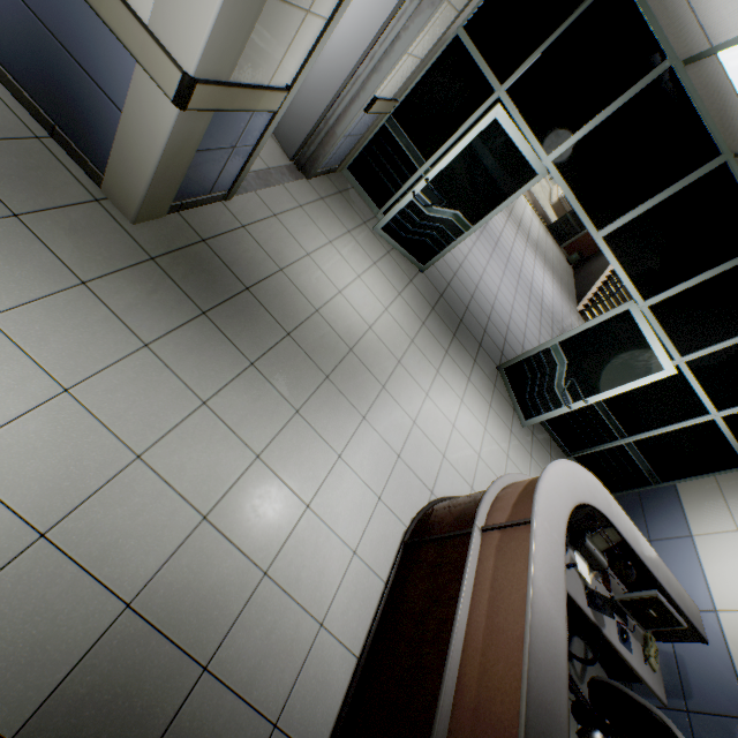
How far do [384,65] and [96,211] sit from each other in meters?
2.94

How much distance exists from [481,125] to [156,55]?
3.26 metres

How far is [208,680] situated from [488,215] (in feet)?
16.8

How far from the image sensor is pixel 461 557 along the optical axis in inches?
96.9

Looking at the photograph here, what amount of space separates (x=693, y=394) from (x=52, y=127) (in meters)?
7.21

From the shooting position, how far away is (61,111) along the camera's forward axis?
7.78 feet

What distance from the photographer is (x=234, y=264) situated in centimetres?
311

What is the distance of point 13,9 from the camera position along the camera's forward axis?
2.12 m

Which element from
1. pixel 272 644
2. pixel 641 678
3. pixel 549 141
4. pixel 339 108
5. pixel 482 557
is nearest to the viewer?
pixel 272 644

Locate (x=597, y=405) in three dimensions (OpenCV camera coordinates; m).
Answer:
(3.44, 0.55, 5.55)

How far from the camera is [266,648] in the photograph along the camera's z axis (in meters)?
2.05

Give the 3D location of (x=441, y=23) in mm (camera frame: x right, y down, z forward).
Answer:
(707, -3389, 3621)

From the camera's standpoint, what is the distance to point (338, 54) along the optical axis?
144 inches

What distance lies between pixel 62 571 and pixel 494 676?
204cm

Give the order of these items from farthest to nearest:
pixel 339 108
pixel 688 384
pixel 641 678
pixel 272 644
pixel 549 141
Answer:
pixel 688 384
pixel 549 141
pixel 339 108
pixel 641 678
pixel 272 644

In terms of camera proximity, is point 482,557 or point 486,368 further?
point 486,368

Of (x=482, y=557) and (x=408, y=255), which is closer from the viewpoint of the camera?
(x=482, y=557)

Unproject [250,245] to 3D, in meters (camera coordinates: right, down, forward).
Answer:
(-1.07, -1.12, 3.34)

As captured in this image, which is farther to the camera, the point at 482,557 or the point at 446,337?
the point at 446,337

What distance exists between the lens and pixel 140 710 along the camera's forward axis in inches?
63.7

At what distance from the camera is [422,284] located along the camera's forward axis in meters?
5.37

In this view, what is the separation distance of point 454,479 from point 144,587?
2876mm

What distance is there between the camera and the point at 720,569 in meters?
4.52
